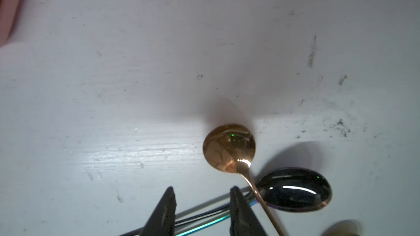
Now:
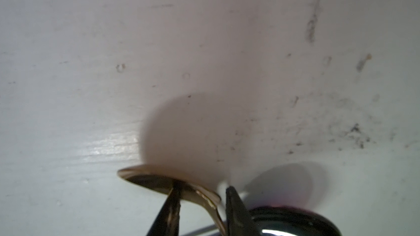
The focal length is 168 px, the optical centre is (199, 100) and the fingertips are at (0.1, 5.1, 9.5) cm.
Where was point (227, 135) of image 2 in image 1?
[258, 123]
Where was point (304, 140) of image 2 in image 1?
[307, 129]
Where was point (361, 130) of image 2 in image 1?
[344, 124]
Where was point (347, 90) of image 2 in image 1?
[333, 96]
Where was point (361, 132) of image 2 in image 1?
[344, 125]
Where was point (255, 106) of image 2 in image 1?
[277, 104]
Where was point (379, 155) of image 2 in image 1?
[357, 142]
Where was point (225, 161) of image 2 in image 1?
[256, 141]
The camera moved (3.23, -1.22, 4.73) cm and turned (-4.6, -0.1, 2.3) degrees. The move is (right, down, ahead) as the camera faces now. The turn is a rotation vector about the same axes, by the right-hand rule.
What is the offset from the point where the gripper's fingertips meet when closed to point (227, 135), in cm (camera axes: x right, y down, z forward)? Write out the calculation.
In image 1: (258, 123)
Lens distortion: small
Without the rotation = (258, 123) rotated by (4.6, 0.1, -2.3) degrees = (259, 107)
Disparity in x = 259 − 227 = 32 px
Pixels from centre = 259 − 199 = 60 px
Depth = (focal length × move right − pixels from centre × move ahead) ÷ disparity = (168 × 3.23 − 60 × 4.73) ÷ 32 = (542.64 − 283.8) ÷ 32 = 258.84 ÷ 32 = 8.1 cm
Right of the camera = (x − centre x) × depth ÷ focal length = (227 − 199) × 8.1 ÷ 168 = 1.3 cm
Down from the camera = (y − centre y) × depth ÷ focal length = (135 − 100) × 8.1 ÷ 168 = 1.7 cm
Offset = (right, down, depth) − fingertips = (1.3, 1.7, 8.1) − (0.1, 5.1, 9.5) = (1.2, -3.4, -1.4) cm
Between the fingers? no
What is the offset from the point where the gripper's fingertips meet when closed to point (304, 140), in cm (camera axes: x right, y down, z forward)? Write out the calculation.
In image 1: (307, 129)
Lens distortion: small
Without the rotation = (307, 129) rotated by (4.6, 0.1, -2.3) degrees = (307, 111)
Disparity in y = 111 − 140 = -29 px
Pixels from centre = 111 − 100 = 11 px
Depth = (focal length × move down − pixels from centre × move ahead) ÷ disparity = (168 × (-1.22) − 11 × 4.73) ÷ (-29) = (-204.96 − 52.03) ÷ (-29) = -256.99 ÷ (-29) = 8.9 cm
Right of the camera = (x − centre x) × depth ÷ focal length = (304 − 199) × 8.9 ÷ 168 = 5.6 cm
Down from the camera = (y − centre y) × depth ÷ focal length = (140 − 100) × 8.9 ÷ 168 = 2.1 cm
Offset = (right, down, depth) − fingertips = (5.6, 2.1, 8.9) − (0.1, 5.1, 9.5) = (5.5, -3.0, -0.6) cm
Between the fingers? no
